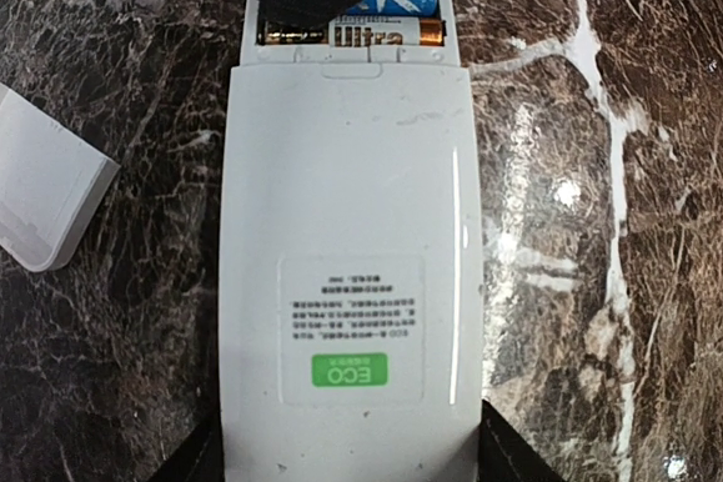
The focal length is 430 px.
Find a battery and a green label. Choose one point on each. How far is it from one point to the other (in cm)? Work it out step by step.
Battery: at (347, 31), depth: about 9.3 cm
Green label: at (347, 371), depth: about 7.9 cm
Difference across the image: about 7.2 cm
Depth difference = 9.3 - 7.9 = 1.4 cm
Total distance = sqrt(difference across the image^2 + depth difference^2) = sqrt(7.2^2 + 1.4^2) = 7.3 cm
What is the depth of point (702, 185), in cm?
10.8
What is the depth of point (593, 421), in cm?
9.8
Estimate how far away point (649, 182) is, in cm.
10.7
